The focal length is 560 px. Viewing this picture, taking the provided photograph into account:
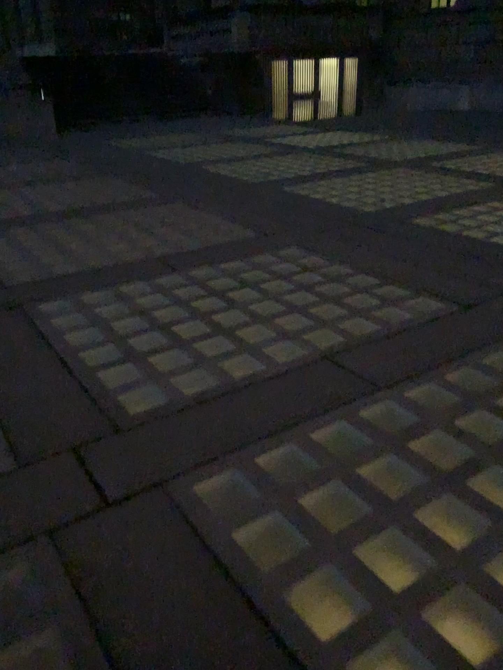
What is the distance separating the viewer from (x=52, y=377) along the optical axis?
2770mm

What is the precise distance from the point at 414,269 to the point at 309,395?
196cm

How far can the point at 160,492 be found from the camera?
198 centimetres

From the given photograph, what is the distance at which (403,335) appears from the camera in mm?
3131

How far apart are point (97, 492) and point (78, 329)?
147 cm

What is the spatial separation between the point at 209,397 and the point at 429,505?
108cm

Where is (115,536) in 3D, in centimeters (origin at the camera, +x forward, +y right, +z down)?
(179, -43, 67)

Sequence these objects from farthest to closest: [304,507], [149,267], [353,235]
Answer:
[353,235] → [149,267] → [304,507]

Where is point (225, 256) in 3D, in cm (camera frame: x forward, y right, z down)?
(447, -20, -57)

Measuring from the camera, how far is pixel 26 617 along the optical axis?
5.06ft

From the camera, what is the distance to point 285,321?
11.0 ft

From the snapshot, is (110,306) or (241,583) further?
(110,306)

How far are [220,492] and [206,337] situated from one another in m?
1.29

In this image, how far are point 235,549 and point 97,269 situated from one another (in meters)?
2.95

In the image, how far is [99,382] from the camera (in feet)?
8.89

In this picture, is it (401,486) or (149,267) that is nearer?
(401,486)

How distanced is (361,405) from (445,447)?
0.42 meters

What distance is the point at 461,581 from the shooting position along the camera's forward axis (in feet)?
5.29

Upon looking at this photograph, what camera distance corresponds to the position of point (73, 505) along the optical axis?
1.93m

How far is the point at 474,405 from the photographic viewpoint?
8.00 feet

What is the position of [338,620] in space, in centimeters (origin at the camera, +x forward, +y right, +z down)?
(151, 24, 79)

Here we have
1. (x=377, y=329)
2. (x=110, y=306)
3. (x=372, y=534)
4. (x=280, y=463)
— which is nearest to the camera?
(x=372, y=534)

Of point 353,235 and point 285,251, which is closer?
point 285,251
